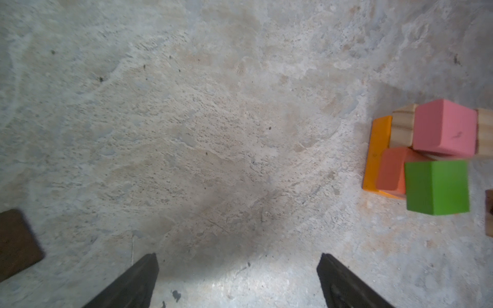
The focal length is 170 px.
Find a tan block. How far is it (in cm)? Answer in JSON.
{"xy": [403, 116], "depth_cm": 12.7}
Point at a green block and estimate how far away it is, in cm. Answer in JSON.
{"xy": [437, 188], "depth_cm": 10.5}
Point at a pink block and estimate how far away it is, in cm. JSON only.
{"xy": [442, 134], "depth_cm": 10.6}
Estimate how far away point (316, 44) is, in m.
0.139
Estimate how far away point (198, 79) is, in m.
0.117
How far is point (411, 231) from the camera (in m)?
0.155
